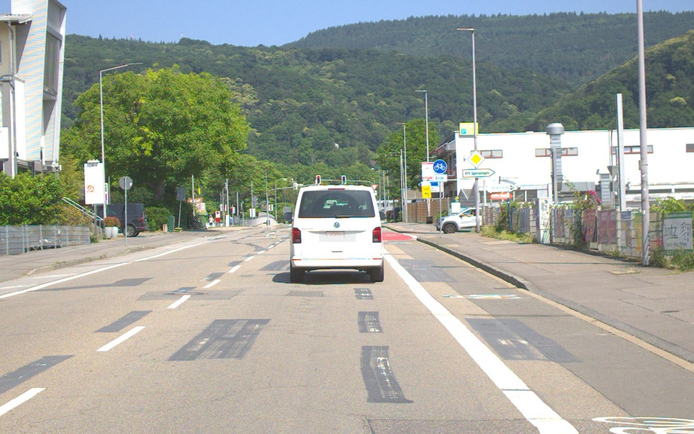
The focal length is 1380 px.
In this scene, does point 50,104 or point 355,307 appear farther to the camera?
point 50,104

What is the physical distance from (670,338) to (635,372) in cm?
286

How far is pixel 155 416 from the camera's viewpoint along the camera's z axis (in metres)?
9.91

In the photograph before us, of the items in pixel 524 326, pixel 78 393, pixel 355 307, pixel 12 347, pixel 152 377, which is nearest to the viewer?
pixel 78 393

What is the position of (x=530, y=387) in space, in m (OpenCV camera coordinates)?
(1.57, 1.44, 11.77)

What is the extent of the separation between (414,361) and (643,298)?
28.9ft

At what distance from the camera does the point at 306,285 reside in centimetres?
2594

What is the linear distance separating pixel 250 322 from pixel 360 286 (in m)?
8.09

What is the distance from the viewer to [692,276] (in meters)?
24.9

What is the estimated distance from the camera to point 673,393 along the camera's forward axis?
11626 millimetres

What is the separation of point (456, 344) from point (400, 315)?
371 centimetres

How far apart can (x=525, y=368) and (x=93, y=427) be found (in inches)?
198

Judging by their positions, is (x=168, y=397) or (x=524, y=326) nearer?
(x=168, y=397)

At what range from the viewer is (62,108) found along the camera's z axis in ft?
254

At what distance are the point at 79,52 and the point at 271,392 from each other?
6863 centimetres

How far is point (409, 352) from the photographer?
14.3 m

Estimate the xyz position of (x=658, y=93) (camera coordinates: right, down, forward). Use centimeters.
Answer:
(639, -251, 2833)

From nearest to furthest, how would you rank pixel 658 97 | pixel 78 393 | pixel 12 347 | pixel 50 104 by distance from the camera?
pixel 78 393, pixel 12 347, pixel 658 97, pixel 50 104

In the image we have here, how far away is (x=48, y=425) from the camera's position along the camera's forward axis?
971 centimetres

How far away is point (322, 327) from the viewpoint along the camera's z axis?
56.4 feet

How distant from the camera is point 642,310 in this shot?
19.2m

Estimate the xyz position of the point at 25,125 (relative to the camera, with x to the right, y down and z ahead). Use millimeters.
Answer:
(-16255, -4582, 69549)
